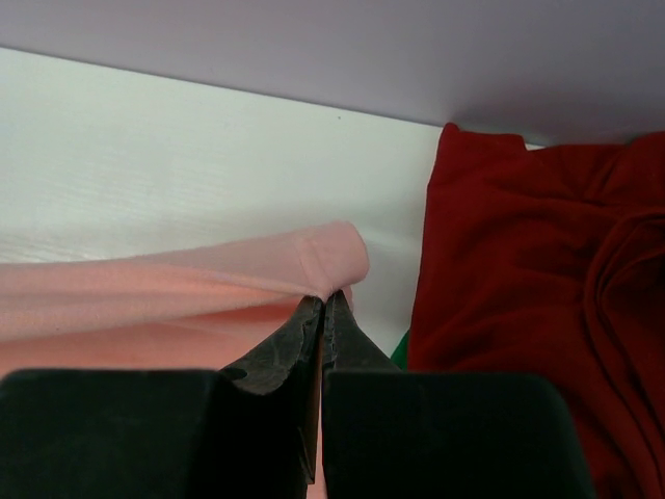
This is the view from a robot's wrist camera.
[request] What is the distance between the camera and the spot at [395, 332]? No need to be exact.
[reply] The camera depth at the spot at [395, 332] is 27 cm.
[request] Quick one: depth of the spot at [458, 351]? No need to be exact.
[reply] The z-distance from the camera to the spot at [458, 351] is 22 cm.
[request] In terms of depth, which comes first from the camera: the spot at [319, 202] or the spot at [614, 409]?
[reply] In the depth comparison of the spot at [319, 202] and the spot at [614, 409], the closer one is the spot at [614, 409].
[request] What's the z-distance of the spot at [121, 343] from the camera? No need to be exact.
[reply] Measured from the camera, the spot at [121, 343] is 24 cm away.
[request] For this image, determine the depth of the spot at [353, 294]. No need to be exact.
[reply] The estimated depth of the spot at [353, 294] from the camera is 27 cm.
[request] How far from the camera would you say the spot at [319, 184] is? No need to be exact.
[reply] The photo places the spot at [319, 184] at a depth of 28 cm.
